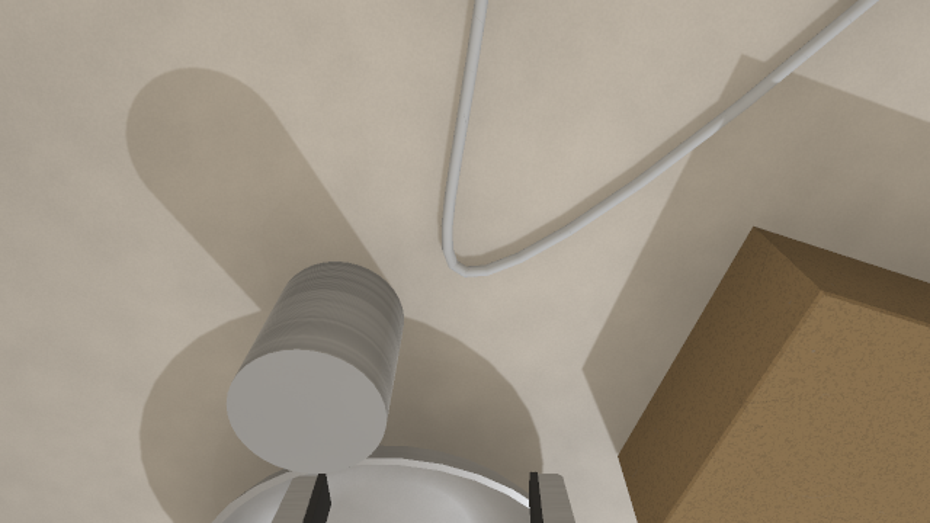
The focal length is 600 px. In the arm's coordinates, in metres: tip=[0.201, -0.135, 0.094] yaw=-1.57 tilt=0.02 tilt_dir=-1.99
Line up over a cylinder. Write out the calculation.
Cylinder: at (320, 371)
Spot straight below the gripper: (442, 298)
Error right in the picture: about -0.030 m
Error up in the picture: about 0.008 m, ignoring height (the point only appears below the landing spot because of the viewpoint)
Picture right, in the arm's axes = (cos(yaw), sin(yaw)) = (cos(-1.57), sin(-1.57)) = (0.001, -1.000)
Picture up, in the arm's axes = (-sin(yaw), cos(yaw)) = (1.000, 0.001)
Move = error right * picture right + error up * picture up = -0.030 * (0.001, -1.000) + 0.008 * (1.000, 0.001) = (0.008, 0.030) m
New position = tip + move = (0.201, -0.135) + (0.008, 0.030) = (0.209, -0.105) m
Distance to move = sqrt(0.008^2 + 0.030^2) = 0.031 m
Lined up to begin with (within 0.02 m)? 0.031 >= 0.02, so no
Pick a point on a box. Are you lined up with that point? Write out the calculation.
Box: at (792, 398)
Spot straight below the gripper: (442, 298)
Error right in the picture: about 0.103 m
Error up in the picture: about -0.012 m
Picture right, in the arm's axes = (cos(yaw), sin(yaw)) = (cos(-1.57), sin(-1.57)) = (0.001, -1.000)
Picture up, in the arm's axes = (-sin(yaw), cos(yaw)) = (1.000, 0.001)
Move = error right * picture right + error up * picture up = 0.103 * (0.001, -1.000) + (-0.012) * (1.000, 0.001) = (-0.012, -0.103) m
New position = tip + move = (0.201, -0.135) + (-0.012, -0.103) = (0.189, -0.238) m
Distance to move = sqrt((-0.012)^2 + (-0.103)^2) = 0.104 m
Lined up (within 0.02 m)? 0.104 >= 0.02, so no
